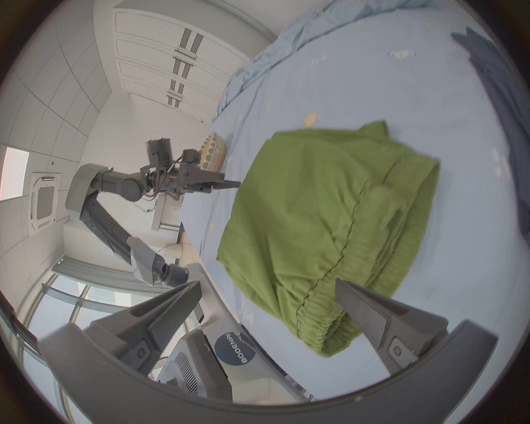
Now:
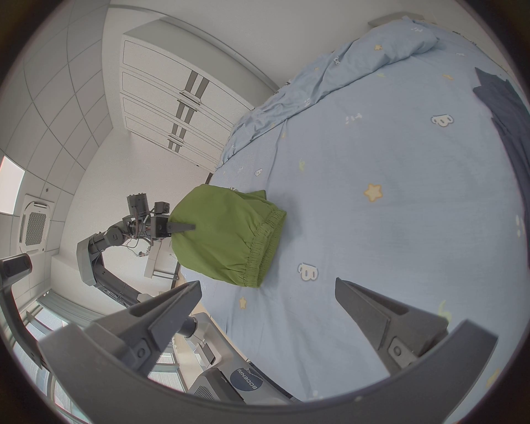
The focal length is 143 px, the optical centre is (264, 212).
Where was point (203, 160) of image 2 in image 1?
[203, 114]
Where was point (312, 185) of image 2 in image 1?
[270, 122]
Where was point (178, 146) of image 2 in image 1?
[177, 102]
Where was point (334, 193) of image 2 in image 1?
[282, 125]
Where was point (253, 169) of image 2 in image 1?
[236, 116]
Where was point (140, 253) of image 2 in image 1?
[148, 210]
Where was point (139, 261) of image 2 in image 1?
[146, 216]
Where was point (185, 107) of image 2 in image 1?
[182, 63]
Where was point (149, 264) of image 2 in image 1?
[155, 218]
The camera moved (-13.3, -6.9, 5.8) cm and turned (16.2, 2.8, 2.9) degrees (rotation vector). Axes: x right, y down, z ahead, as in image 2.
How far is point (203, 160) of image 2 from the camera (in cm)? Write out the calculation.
Same point in image 1: (203, 114)
Lens distortion: too large to triangulate
Depth ≈ 212.6 cm
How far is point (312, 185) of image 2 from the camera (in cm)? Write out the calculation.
Same point in image 1: (270, 122)
Lens distortion: too large to triangulate
Depth ≈ 34.5 cm
